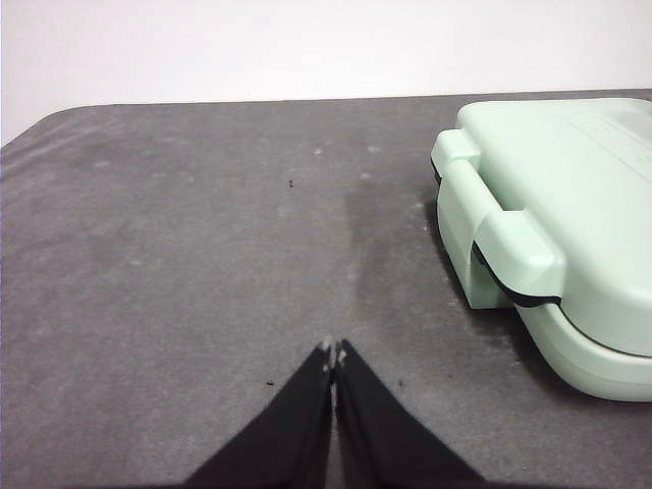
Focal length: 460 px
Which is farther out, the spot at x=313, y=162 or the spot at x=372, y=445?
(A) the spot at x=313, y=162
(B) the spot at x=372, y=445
A
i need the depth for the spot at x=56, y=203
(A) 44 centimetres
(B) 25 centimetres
A
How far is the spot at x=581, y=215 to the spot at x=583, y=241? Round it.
2 centimetres
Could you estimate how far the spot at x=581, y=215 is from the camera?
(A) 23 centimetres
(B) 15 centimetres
A
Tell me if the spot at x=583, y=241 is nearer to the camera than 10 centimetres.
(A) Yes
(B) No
B
